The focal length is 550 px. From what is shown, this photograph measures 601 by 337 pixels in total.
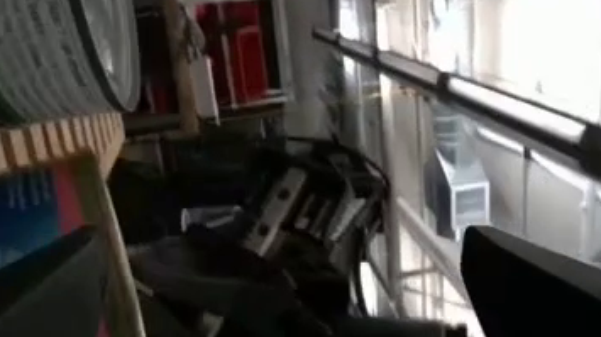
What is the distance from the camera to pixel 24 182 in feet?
0.450

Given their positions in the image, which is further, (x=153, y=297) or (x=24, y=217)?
(x=153, y=297)

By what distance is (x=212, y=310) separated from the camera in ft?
0.732

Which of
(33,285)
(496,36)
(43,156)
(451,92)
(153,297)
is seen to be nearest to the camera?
(33,285)

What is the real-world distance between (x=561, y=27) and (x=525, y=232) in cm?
148.4

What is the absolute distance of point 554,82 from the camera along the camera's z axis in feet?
10.722

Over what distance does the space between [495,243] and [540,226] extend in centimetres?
404.2

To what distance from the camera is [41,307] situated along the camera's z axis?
74mm

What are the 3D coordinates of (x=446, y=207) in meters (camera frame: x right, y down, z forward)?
(1.088, 0.293, 4.335)

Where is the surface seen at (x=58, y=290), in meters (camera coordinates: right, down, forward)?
(-0.036, 0.018, 0.079)

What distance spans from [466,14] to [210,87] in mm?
2023

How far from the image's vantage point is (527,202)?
3918 mm

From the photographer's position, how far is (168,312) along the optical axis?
0.205 m

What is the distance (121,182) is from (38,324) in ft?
1.901

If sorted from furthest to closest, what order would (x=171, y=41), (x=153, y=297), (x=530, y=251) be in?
1. (x=171, y=41)
2. (x=153, y=297)
3. (x=530, y=251)

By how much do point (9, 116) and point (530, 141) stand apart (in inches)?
95.72

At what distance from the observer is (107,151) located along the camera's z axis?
440 millimetres

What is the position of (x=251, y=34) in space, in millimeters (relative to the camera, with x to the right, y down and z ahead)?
(-382, -1016, 4125)

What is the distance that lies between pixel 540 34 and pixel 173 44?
2.130m

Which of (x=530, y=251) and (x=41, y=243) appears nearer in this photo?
(x=530, y=251)

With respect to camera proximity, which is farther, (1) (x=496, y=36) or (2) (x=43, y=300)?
(1) (x=496, y=36)

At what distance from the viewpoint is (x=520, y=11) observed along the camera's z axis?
11.244 ft

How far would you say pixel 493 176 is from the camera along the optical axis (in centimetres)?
424.5
